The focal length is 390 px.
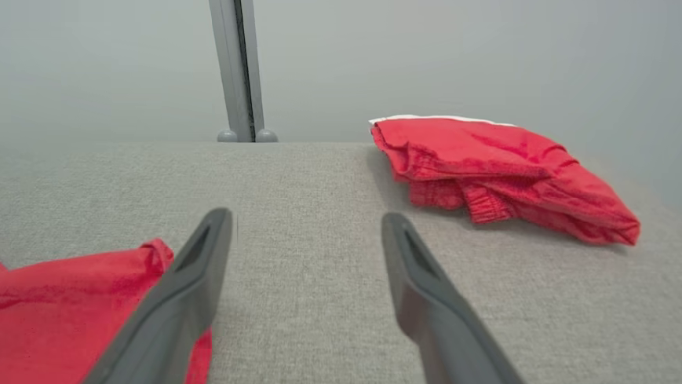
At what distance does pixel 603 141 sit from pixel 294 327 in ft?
2.27

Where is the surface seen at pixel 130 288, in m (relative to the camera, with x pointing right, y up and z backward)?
(-0.101, -0.046, -0.175)

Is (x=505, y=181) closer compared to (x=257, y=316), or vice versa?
(x=257, y=316)

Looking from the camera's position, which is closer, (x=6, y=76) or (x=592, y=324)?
(x=592, y=324)

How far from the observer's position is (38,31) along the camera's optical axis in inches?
22.43

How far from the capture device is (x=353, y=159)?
13.96 inches

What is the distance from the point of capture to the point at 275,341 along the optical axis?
7.36 inches

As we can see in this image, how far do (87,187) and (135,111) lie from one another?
40.5 centimetres

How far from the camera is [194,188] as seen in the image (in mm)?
298

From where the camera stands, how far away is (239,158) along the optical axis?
0.35 metres

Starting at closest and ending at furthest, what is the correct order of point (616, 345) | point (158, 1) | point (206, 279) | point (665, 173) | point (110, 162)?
point (206, 279), point (616, 345), point (110, 162), point (158, 1), point (665, 173)

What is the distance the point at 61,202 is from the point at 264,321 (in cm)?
20.2

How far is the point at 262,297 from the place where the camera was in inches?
8.23

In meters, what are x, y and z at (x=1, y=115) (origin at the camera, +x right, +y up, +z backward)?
(-0.629, 0.144, -0.648)

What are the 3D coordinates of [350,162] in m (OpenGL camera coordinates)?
(0.008, 0.028, -0.351)

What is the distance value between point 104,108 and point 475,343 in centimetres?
74.3

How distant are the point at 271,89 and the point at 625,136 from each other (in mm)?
599

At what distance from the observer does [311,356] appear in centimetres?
18.2

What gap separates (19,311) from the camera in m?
0.16

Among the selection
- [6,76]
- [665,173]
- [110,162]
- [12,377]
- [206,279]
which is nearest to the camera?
[206,279]

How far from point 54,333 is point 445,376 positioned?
0.562 ft

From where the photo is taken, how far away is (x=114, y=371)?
0.06 m

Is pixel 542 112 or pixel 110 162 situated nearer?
pixel 110 162
